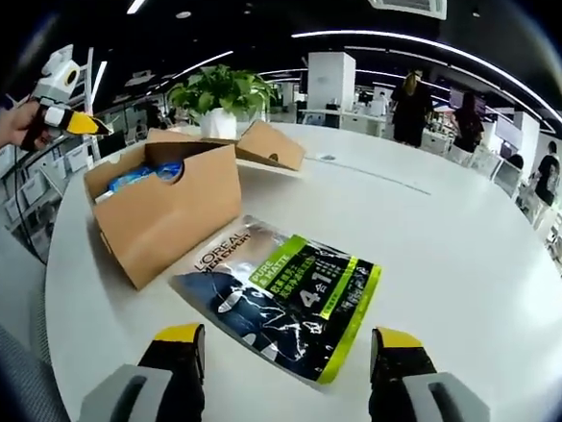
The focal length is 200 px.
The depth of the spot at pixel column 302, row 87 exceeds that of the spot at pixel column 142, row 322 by 5401 mm.
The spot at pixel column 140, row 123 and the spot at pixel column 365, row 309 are 6813 mm apart.
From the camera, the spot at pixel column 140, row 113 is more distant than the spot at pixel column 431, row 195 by 4259 mm.
